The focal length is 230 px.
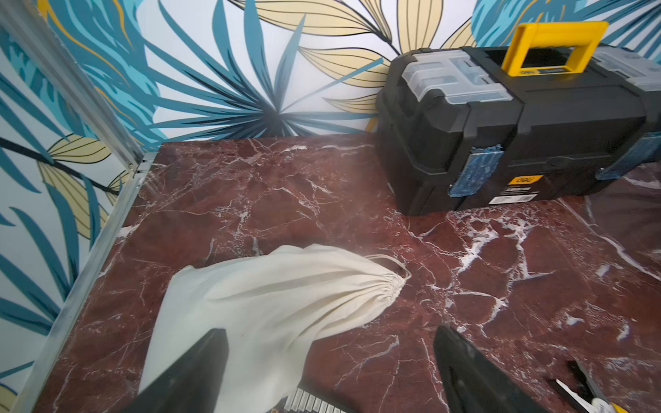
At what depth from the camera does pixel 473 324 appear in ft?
1.002

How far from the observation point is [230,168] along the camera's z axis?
1.492ft

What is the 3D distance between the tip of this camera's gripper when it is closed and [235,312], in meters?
0.137

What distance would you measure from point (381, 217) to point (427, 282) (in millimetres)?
118

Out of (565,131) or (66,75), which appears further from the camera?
(66,75)

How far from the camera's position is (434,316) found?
31.0cm

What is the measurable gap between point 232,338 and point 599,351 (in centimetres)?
43.9

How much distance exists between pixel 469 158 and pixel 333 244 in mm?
218

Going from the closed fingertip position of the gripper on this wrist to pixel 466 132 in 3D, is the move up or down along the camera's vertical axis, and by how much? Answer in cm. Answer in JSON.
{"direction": "up", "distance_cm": 12.9}

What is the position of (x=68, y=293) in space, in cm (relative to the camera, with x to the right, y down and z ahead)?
(-40.7, 12.7, 35.9)

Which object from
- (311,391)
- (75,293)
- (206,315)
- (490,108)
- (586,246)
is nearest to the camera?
(206,315)

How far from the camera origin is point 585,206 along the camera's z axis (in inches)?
16.85

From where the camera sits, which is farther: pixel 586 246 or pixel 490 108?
pixel 586 246

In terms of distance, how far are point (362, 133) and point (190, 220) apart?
1.258 ft

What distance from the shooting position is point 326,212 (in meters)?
0.402

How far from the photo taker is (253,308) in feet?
0.661

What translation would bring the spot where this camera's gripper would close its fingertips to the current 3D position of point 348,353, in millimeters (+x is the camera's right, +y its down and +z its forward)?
(22, 119, 187)

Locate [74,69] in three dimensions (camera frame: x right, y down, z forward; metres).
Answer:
(-0.404, -0.202, 0.365)

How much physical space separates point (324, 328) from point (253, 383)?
0.066 meters

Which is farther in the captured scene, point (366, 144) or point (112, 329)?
point (366, 144)

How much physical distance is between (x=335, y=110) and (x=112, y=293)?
1.525 feet

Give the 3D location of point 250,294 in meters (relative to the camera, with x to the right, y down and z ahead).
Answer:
(-0.073, 0.076, 0.213)

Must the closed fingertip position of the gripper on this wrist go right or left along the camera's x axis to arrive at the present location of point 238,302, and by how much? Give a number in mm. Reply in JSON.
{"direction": "left", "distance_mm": 82}

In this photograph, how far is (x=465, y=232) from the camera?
38.7 centimetres

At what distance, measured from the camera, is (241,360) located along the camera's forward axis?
0.179 meters

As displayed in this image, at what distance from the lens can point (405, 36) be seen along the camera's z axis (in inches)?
16.10

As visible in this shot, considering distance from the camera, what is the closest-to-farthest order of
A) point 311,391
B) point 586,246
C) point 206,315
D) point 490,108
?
point 206,315, point 311,391, point 490,108, point 586,246
